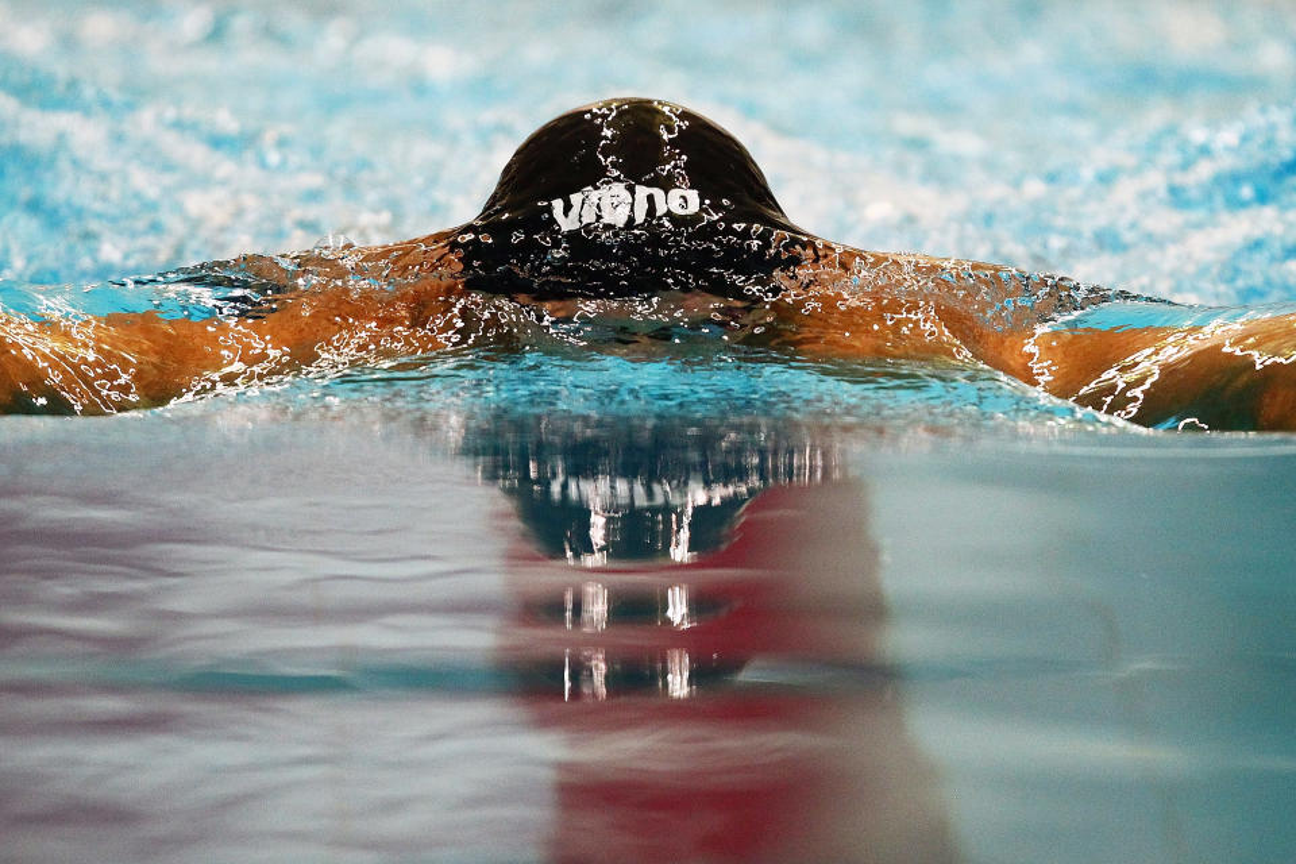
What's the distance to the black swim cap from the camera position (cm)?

About 69.4 centimetres

